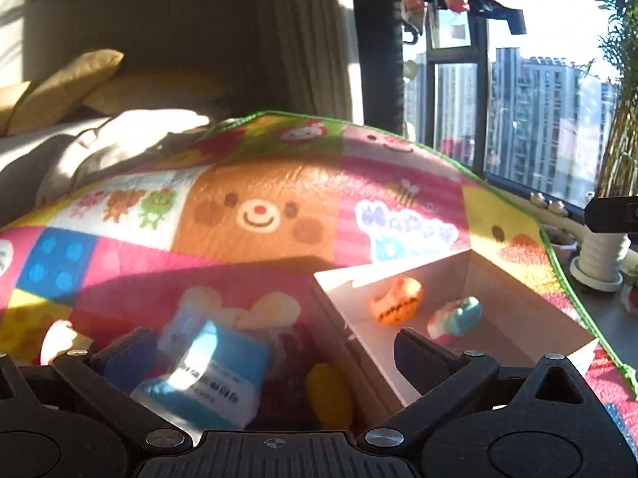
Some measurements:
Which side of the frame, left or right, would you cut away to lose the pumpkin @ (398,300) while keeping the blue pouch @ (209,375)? Right.
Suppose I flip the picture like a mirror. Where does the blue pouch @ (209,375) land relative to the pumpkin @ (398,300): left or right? Right.
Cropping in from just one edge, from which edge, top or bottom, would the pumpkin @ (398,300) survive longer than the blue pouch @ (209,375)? Bottom.
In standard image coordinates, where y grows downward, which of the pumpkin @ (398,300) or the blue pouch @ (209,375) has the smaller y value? The pumpkin.
